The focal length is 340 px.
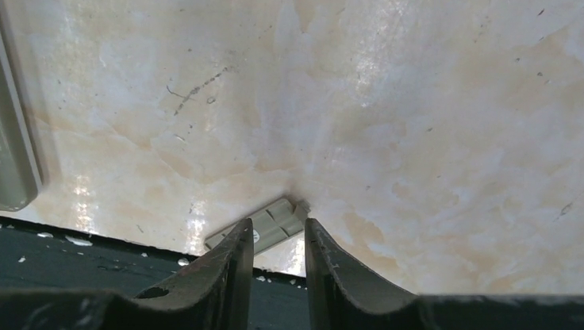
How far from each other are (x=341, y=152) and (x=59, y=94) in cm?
12.8

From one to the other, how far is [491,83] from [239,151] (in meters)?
0.114

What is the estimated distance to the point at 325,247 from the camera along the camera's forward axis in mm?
106

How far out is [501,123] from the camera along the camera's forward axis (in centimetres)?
15.6

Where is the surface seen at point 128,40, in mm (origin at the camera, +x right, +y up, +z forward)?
(-65, 50, 138)

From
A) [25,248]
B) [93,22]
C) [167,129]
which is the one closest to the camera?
[93,22]

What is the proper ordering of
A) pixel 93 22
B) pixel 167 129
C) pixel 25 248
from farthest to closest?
pixel 25 248 > pixel 167 129 > pixel 93 22

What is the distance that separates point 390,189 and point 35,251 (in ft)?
0.657

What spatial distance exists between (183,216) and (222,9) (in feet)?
0.340

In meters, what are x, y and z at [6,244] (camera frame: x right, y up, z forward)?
(-0.160, -0.045, 0.187)

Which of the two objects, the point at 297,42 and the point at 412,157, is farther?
the point at 412,157

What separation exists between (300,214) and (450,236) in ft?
0.277

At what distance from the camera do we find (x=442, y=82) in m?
0.147

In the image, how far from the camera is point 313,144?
0.160 metres

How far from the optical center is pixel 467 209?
0.179 meters

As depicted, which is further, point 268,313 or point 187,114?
point 268,313

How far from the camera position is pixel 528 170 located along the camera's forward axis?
0.168 meters

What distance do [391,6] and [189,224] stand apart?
14.0 centimetres

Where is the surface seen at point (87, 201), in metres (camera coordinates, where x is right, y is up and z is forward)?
(-0.106, -0.019, 0.175)

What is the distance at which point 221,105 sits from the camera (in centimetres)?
15.1

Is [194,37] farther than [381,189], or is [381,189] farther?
[381,189]

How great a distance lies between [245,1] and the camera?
13.2 centimetres

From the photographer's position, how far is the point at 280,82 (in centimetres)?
14.6
